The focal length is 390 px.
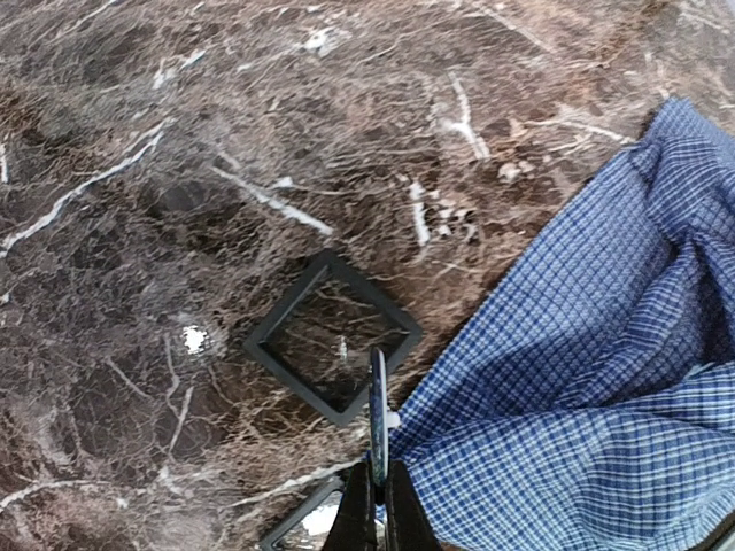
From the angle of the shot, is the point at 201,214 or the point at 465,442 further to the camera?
the point at 201,214

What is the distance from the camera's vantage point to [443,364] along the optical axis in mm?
212

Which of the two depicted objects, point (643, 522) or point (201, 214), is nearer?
point (643, 522)

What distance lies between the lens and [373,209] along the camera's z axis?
0.229 meters

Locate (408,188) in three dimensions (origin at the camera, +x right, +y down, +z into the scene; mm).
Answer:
(29, -52, 233)

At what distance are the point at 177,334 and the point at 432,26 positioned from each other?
276 millimetres

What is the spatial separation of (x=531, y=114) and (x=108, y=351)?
324 millimetres

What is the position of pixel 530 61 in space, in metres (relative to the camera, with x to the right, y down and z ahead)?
(0.133, -0.167, 0.257)

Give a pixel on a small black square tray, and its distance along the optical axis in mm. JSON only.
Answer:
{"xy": [334, 335], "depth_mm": 217}

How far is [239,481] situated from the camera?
201 millimetres

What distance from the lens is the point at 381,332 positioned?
0.719 feet

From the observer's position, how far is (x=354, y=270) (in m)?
0.203

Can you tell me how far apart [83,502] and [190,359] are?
0.449ft

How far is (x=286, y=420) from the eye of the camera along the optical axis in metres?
0.208

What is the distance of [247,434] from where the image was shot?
0.674ft

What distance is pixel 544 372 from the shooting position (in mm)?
219

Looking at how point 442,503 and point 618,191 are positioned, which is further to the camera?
point 618,191

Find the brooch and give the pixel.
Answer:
(378, 402)

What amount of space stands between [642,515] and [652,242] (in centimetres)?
19.9
